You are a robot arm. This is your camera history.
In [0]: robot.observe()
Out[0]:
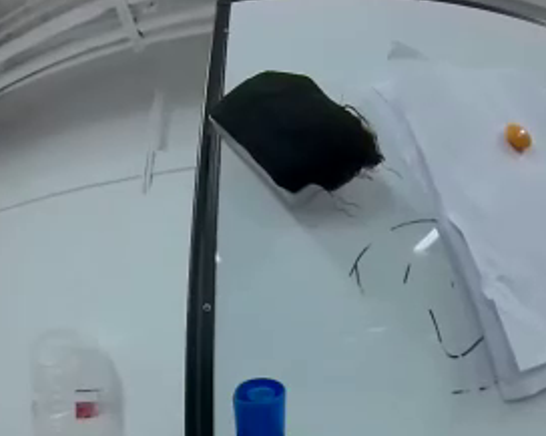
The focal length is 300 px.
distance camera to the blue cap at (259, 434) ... 84 mm
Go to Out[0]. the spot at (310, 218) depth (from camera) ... 233 mm
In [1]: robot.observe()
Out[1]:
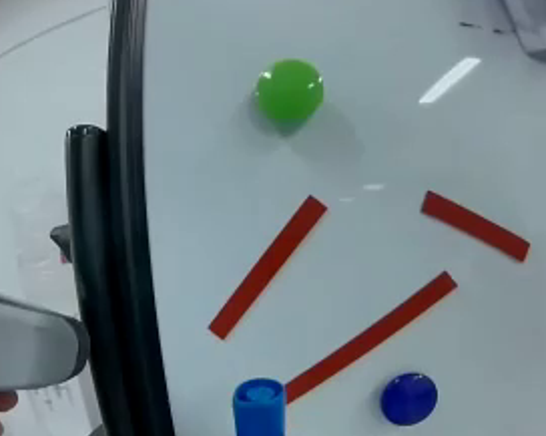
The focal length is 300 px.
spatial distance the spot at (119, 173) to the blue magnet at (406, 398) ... 180 mm
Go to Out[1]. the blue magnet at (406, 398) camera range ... 123 mm
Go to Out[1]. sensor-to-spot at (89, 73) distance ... 1145 mm
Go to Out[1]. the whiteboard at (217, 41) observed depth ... 146 mm
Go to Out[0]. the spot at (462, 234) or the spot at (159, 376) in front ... The spot at (462, 234)
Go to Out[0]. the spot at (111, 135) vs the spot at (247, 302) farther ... The spot at (111, 135)
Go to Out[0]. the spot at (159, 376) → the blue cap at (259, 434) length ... 1120 mm
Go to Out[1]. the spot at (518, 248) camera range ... 130 mm
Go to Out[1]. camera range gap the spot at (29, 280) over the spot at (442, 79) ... 724 mm
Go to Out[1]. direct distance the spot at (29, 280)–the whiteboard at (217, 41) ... 1121 mm
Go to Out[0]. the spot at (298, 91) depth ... 234 mm
